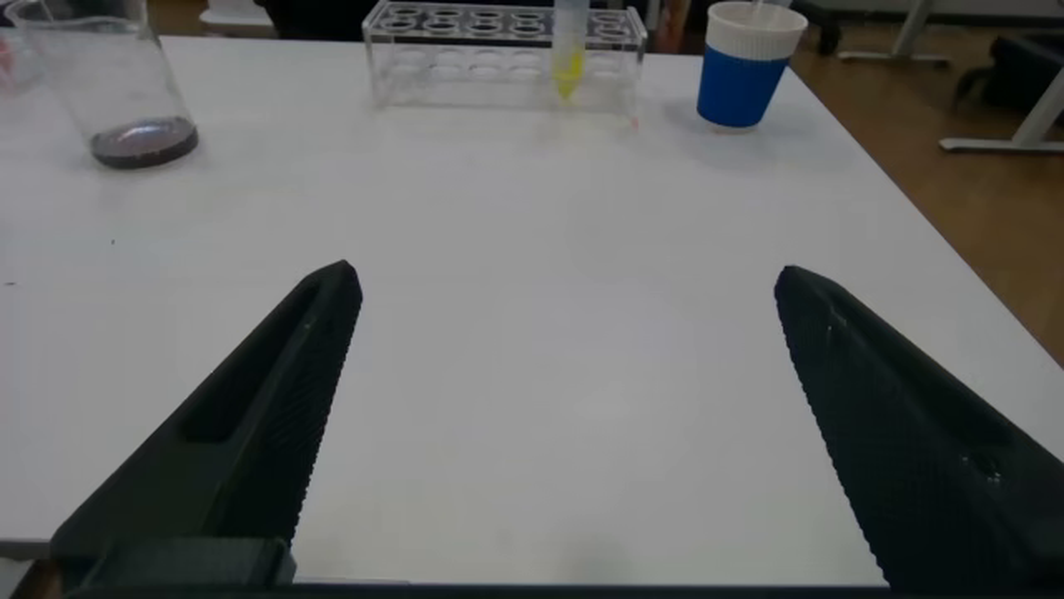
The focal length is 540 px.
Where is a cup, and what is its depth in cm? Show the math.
Position in the image: (755, 32)
Opposite edges: (704, 61), (783, 71)
Apparent size = sqrt((783 - 704)**2 + (71 - 61)**2) = 80 px
True size ~ 6.4 cm
Distance = focal length * true size / apparent size = 540 * 6.4 / 80 = 43.2 cm
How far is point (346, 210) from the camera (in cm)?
38.2
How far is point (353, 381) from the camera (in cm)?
27.4
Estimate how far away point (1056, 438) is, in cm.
26.5
